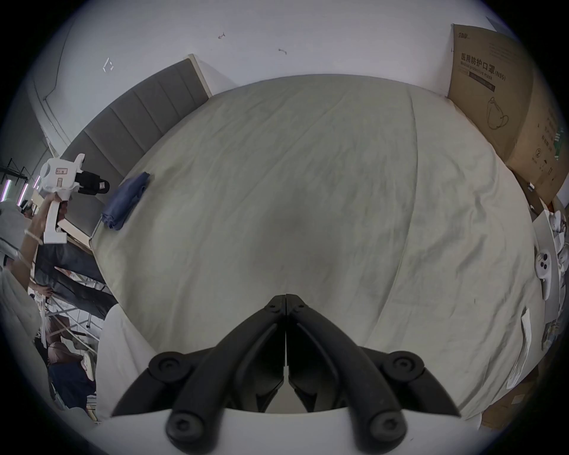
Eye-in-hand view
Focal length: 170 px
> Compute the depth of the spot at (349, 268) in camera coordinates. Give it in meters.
0.167
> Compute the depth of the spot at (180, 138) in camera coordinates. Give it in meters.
0.502
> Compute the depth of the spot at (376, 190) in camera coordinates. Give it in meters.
0.207
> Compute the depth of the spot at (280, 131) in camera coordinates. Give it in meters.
0.331
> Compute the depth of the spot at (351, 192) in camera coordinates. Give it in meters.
0.214
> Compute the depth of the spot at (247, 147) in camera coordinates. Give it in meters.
0.325
